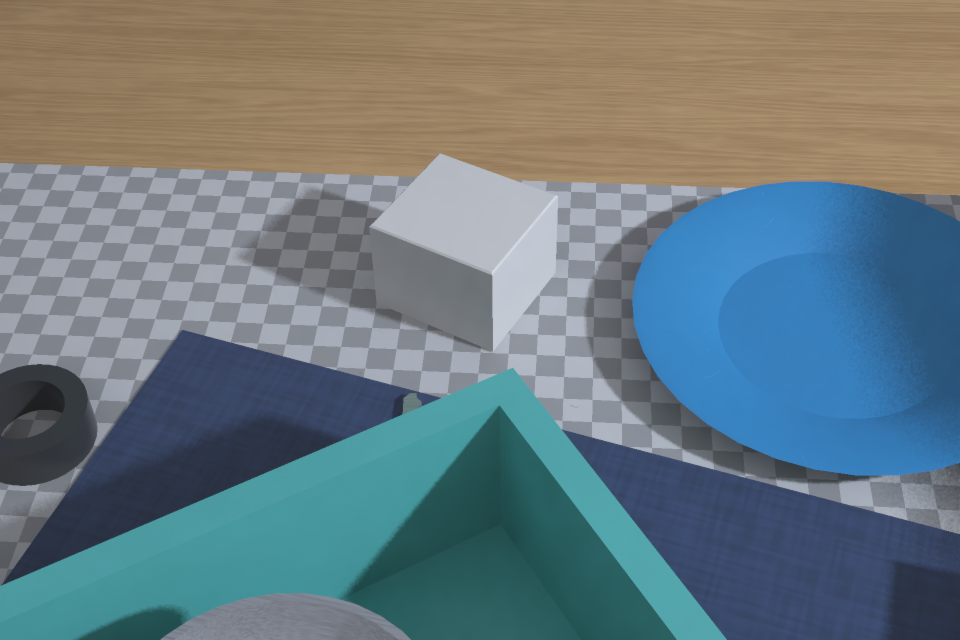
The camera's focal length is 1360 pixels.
**Question:** Distance to the spot at pixel column 530, row 144 exceeds distance to the box near column 465, row 250 by how much? In millimeters, please.
**Answer:** The gap is 1119 millimeters.

**Question:** Find the distance between the plate near column 812, row 324 and the camera. In millimeters, please.
**Answer:** I'd estimate 615 millimeters.

**Question:** Measure the straight-line distance from the spot at pixel column 492, row 153 to the spot at pixel column 78, row 302. In millimeters, please.
**Answer:** Looks like 1094 millimeters.

**Question:** How far from the camera would you say the spot at pixel column 648, row 353 is? In millimeters, please.
**Answer:** 589 millimeters or so.

**Question:** Of the two, the spot at pixel column 710, row 495 and the spot at pixel column 811, row 173, which one is farther back?
**Answer:** The spot at pixel column 811, row 173, it's more distant.

**Question:** Depth reading at the spot at pixel column 78, row 302? In millimeters, please.
**Answer:** Around 638 millimeters.

